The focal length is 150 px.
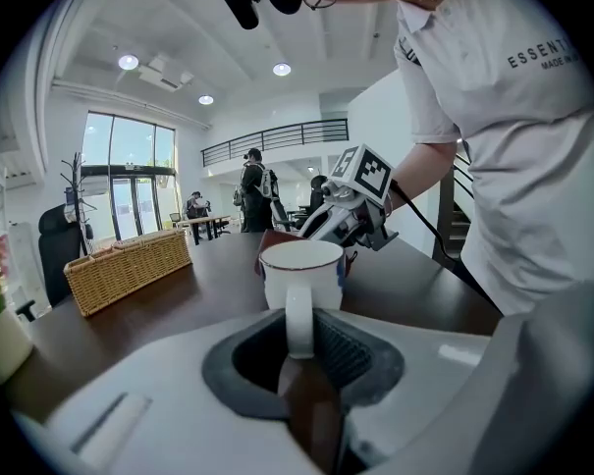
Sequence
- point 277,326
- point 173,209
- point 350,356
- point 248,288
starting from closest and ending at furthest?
1. point 350,356
2. point 277,326
3. point 248,288
4. point 173,209

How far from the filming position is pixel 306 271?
0.356 feet

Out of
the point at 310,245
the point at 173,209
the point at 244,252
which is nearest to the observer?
the point at 310,245

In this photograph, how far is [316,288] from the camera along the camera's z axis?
11.1 centimetres

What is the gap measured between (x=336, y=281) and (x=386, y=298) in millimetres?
128

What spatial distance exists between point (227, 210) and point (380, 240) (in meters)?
6.39

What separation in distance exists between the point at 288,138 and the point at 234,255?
16.908 feet

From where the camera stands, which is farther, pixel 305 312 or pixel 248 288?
pixel 248 288

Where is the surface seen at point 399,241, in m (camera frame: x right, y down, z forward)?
(0.324, 0.015, 0.417)

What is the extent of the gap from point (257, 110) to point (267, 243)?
20.240 feet

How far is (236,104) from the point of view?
4.16 meters

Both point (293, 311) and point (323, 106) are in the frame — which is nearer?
point (293, 311)

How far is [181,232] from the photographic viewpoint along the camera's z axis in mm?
340

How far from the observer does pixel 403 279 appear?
0.22 metres

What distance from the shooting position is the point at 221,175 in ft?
17.09

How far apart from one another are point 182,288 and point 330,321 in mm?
296

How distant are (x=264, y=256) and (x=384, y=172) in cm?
18.9

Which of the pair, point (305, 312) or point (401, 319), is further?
point (401, 319)

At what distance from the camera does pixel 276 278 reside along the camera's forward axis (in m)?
0.11

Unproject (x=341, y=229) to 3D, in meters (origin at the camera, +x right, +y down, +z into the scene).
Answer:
(0.060, -0.011, 0.195)

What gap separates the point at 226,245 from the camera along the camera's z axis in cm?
54.3

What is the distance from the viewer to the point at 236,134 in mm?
4591

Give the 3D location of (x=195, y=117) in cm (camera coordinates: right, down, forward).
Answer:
(-386.6, -460.2, 403.4)
